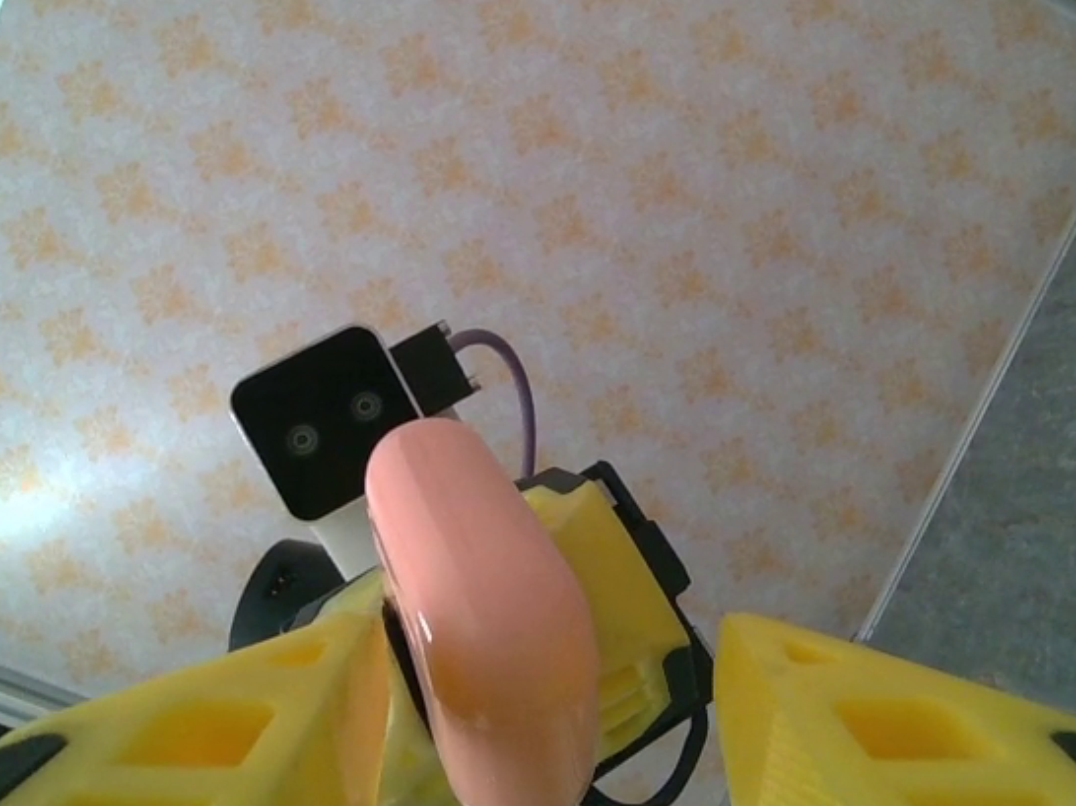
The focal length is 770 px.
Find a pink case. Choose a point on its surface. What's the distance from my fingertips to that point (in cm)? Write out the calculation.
Where the fingertips would meet: pixel (553, 649), depth ≈ 9.3 cm
Pink case: pixel (487, 592), depth ≈ 8.2 cm
Forward = object depth - fingertip depth = 8.2 - 9.3 = -1.1 cm
Right of the fingertips ≈ -0.7 cm
Down from the fingertips ≈ -1.0 cm
Total distance = √(forward² + right² + down²) = √((-1.1)² + (-0.7)² + (-1.0)²) = 1.6 cm
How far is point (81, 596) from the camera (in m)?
0.734
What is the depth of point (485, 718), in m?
0.078
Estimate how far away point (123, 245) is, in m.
0.700
